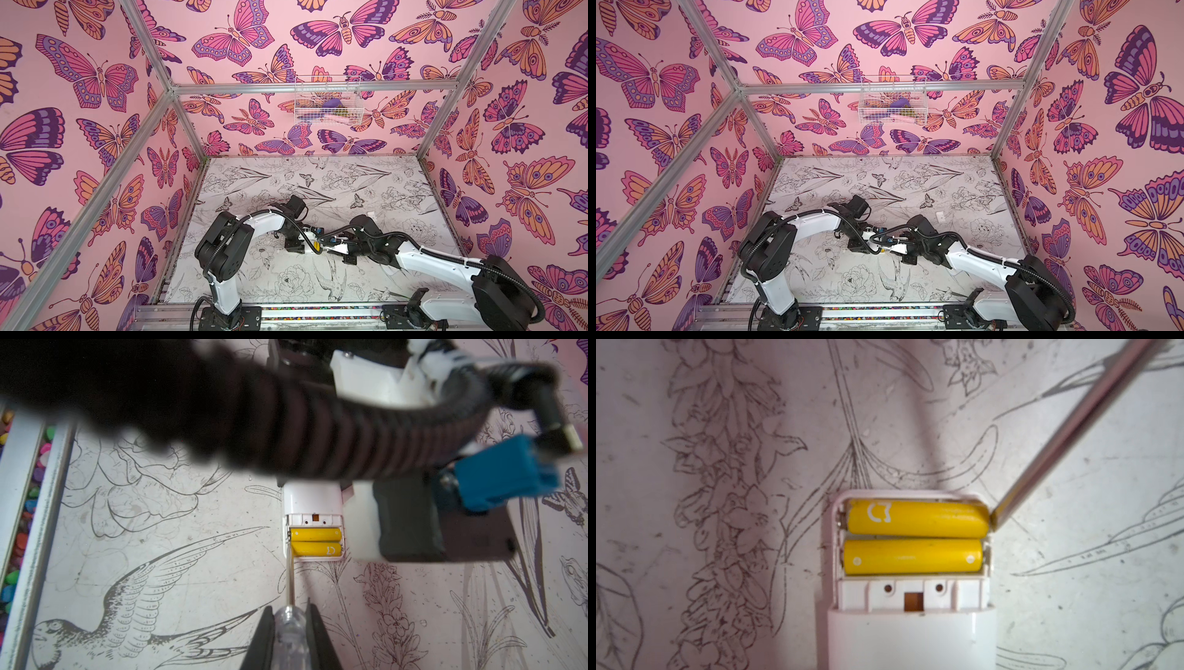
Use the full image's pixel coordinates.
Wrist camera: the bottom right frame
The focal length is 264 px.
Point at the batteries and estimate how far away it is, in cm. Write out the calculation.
Pixel: (914, 557)
Endpoints: (842, 558), (983, 555)
Span in pixels = sqrt((983 - 842)^2 + (558 - 555)^2) = 141 px
Real span ≈ 4.3 cm
Depth = focal length * real span / span in pixels = 264 * 4.3 / 141 = 8.1 cm
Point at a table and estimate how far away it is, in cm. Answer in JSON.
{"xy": [1121, 598], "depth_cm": 10.2}
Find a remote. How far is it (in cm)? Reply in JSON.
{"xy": [912, 662], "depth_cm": 7.8}
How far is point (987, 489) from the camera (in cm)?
9.6
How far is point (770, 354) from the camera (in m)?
0.09
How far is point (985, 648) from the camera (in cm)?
8.2
